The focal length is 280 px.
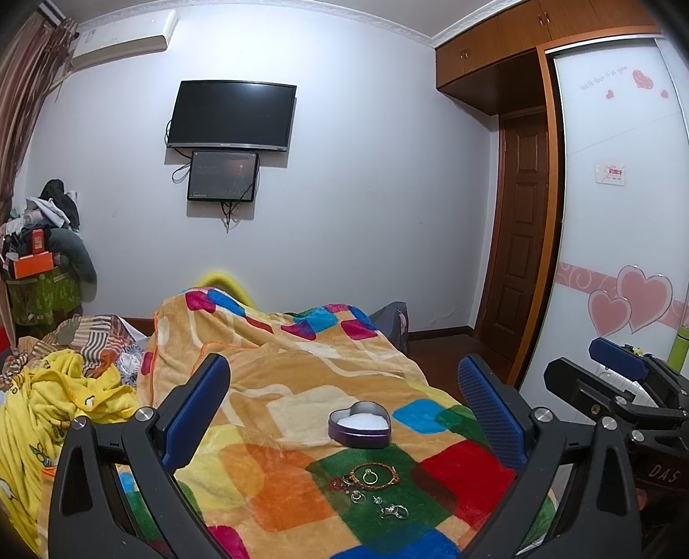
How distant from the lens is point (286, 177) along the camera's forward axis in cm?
152.9

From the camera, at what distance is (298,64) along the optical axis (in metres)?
1.348

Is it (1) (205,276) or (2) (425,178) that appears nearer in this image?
(1) (205,276)

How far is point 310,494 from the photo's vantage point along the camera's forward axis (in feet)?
0.814

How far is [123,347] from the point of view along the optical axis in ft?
2.212

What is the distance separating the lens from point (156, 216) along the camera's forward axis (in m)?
1.309

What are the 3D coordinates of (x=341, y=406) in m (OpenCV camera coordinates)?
(-0.006, 0.235, 0.470)

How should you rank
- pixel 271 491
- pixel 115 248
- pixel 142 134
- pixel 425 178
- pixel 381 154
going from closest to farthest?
1. pixel 271 491
2. pixel 142 134
3. pixel 115 248
4. pixel 381 154
5. pixel 425 178

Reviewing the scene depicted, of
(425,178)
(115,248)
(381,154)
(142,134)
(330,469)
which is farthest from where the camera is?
(425,178)

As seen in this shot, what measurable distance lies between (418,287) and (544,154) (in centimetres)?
146.5

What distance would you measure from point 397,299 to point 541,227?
1.237 metres

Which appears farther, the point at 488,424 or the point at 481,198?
the point at 481,198

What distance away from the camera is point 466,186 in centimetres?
198.2

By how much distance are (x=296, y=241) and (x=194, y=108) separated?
3.450ft

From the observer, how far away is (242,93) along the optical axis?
124.0 centimetres

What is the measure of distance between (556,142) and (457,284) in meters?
1.479

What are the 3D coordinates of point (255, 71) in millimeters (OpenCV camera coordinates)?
(-552, -1288, 1277)

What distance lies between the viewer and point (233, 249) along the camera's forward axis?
60.08 inches

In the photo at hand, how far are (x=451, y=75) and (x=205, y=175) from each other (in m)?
1.823

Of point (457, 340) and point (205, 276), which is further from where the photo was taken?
point (457, 340)

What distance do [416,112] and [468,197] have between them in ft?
2.650

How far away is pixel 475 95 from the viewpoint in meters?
1.617

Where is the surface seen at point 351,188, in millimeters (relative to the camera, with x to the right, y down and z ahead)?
(47, -577, 1681)
